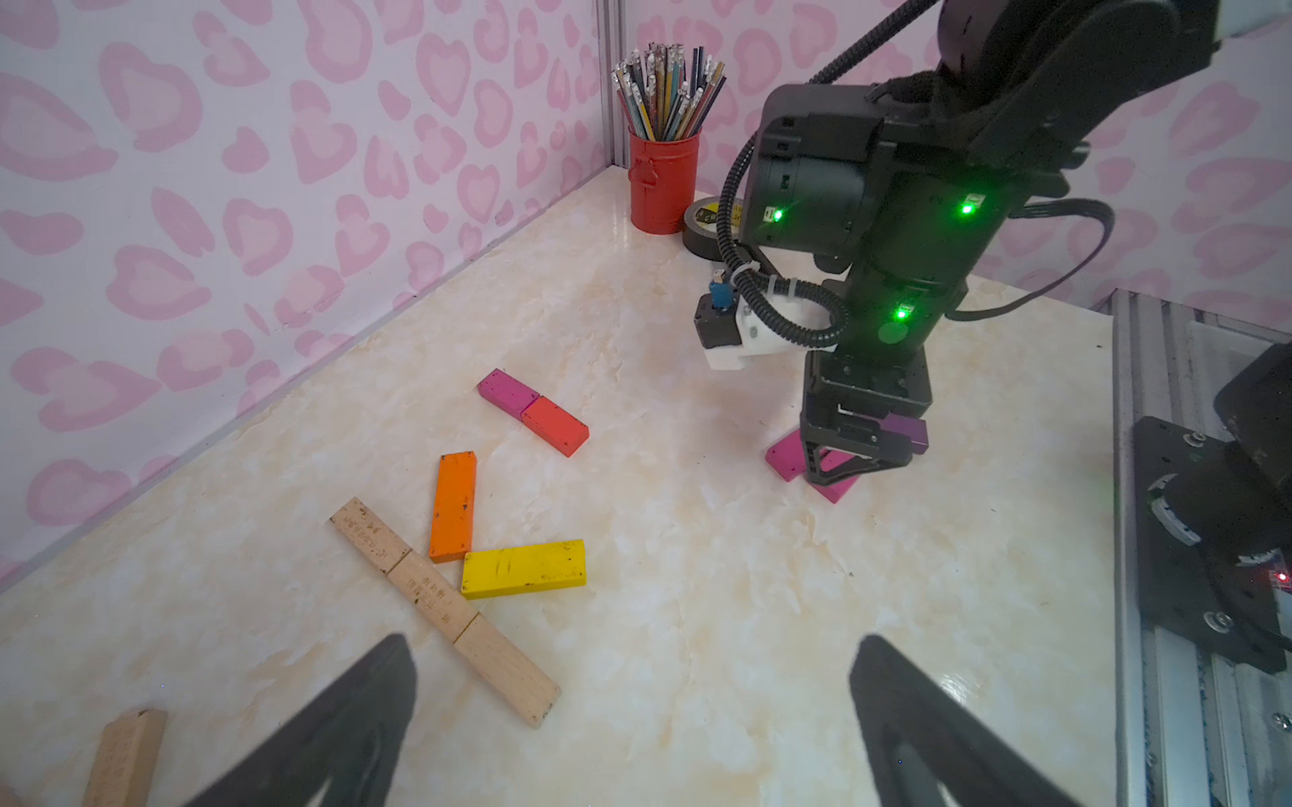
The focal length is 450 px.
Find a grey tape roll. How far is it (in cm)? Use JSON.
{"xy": [702, 214], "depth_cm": 60.6}
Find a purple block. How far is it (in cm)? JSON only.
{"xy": [500, 388], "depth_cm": 45.0}
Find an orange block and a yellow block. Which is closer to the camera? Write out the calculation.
Orange block: pixel (455, 485), depth ≈ 38.2 cm
Yellow block: pixel (545, 567), depth ≈ 33.8 cm
Depths: 33.8 < 38.2
Closer: yellow block
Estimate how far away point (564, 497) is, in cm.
39.0
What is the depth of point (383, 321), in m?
0.543
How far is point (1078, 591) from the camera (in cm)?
33.2
